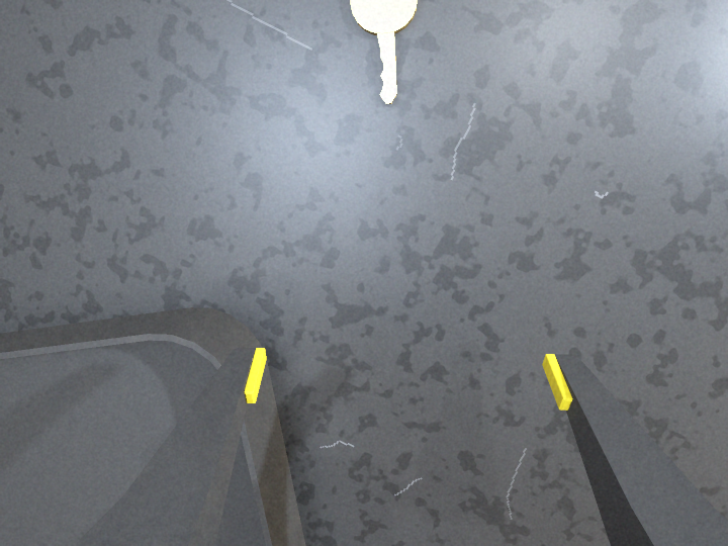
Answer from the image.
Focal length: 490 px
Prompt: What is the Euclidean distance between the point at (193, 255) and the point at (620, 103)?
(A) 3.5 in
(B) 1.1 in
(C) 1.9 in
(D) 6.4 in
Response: (D)

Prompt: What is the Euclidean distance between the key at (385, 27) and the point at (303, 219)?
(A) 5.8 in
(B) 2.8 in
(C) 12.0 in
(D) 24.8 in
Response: (B)

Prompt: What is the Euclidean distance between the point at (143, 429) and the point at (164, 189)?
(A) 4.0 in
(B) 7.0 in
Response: (A)

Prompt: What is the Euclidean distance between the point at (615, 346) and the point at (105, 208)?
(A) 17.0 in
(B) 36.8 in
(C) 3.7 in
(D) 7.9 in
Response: (D)

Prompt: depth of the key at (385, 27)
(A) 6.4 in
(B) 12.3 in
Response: (A)

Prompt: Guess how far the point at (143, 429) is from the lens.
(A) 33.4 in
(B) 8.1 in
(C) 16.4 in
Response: (B)

